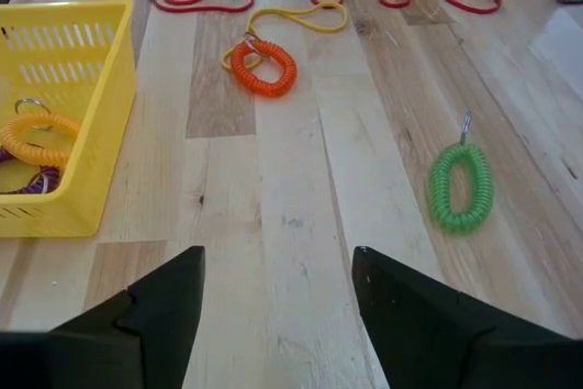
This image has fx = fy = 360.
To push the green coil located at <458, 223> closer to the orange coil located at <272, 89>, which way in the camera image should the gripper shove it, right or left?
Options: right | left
left
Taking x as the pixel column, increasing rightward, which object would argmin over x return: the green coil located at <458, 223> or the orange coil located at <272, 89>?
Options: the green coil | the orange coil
the orange coil
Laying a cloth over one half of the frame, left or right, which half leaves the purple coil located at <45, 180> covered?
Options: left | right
left
